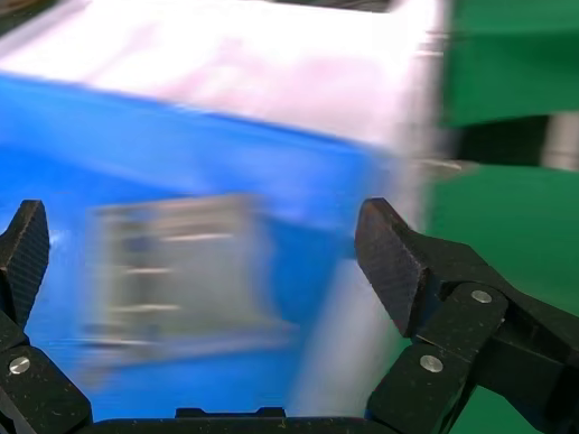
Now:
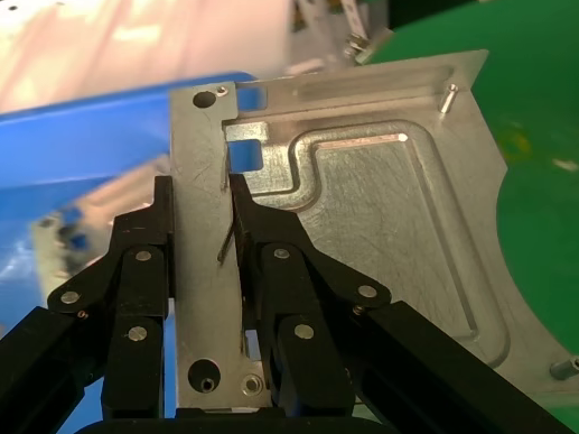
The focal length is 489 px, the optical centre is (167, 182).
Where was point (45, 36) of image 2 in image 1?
[148, 36]
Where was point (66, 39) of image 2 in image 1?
[168, 47]
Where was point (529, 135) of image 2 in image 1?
out of view
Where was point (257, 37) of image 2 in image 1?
[362, 116]
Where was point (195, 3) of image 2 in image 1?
[307, 63]
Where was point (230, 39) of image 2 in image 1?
[333, 108]
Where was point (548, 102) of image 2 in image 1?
out of view
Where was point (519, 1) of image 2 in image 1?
out of view
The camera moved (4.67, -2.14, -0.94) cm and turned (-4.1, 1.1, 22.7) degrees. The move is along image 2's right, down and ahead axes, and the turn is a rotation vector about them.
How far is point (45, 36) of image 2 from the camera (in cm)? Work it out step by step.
In image 1: (148, 36)
Lens distortion: small
With the camera's turn undone = (148, 36) rotated by (4.1, -1.1, -22.7) degrees = (75, 19)
Parallax in x = 75 - 45 = 30 px
Pixels from centre = 75 - 167 = -92 px
Depth = (focal length × move right - pixels from centre × move ahead) / parallax = (489 × 4.67 - (-92) × (-0.94)) / 30 = (2283.63 - 86.48) / 30 = 2197.15 / 30 = 73.2 cm
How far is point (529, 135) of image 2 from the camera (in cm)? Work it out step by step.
In image 1: out of view, so can't triangulate
Depth by eye ≈ 55.2 cm
